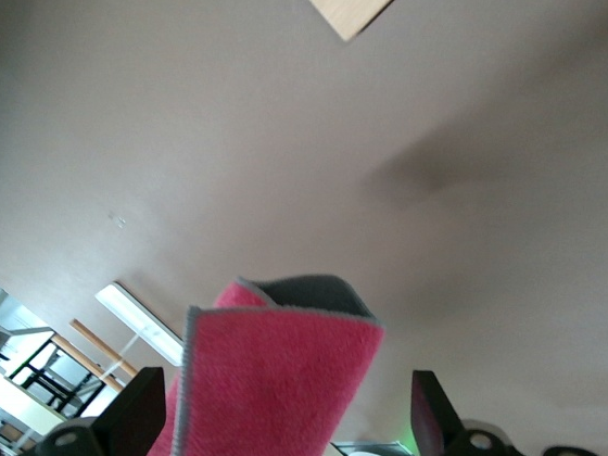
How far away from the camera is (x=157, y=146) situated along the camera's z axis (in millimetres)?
544

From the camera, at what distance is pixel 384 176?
43.0 cm

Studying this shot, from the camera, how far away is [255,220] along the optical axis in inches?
21.80

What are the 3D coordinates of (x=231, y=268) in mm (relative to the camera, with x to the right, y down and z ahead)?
(-109, 62, 643)

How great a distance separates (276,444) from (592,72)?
12.99 inches

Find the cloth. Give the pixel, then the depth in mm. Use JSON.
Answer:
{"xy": [275, 399], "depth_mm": 197}

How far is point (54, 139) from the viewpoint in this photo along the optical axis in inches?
24.79

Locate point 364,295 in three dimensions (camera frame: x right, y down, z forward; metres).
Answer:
(0.080, 0.090, 0.555)

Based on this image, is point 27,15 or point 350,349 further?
point 27,15

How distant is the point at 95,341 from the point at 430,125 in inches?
28.98

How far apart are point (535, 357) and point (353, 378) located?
387 mm

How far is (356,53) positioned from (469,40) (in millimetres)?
94

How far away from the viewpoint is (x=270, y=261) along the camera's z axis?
0.592 m

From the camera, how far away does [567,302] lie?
0.430 meters

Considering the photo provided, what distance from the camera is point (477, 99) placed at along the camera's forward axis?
0.346 m

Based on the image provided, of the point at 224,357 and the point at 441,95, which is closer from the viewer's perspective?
the point at 224,357

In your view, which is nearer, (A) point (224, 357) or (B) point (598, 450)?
(A) point (224, 357)

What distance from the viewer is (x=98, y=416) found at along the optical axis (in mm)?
119
